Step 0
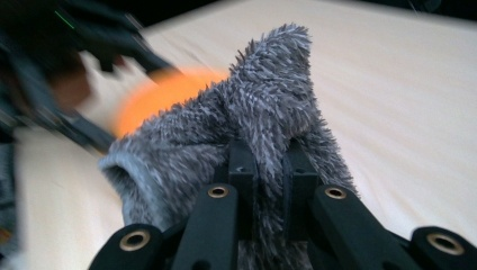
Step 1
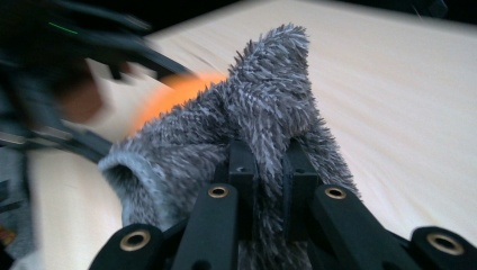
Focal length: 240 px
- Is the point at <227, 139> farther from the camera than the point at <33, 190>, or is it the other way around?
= point at <33, 190>
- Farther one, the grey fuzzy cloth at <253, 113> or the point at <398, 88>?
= point at <398, 88>
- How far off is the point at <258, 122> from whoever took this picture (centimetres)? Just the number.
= 8.8
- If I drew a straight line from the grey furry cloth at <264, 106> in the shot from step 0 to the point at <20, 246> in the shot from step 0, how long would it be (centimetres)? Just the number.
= 24.8
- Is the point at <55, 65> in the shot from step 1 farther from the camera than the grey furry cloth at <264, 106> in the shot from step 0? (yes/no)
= yes
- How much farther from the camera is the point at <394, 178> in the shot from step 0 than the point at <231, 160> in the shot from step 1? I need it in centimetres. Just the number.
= 12.1
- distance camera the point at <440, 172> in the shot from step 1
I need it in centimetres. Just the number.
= 19.9
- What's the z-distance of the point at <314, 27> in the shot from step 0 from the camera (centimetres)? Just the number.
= 44.5
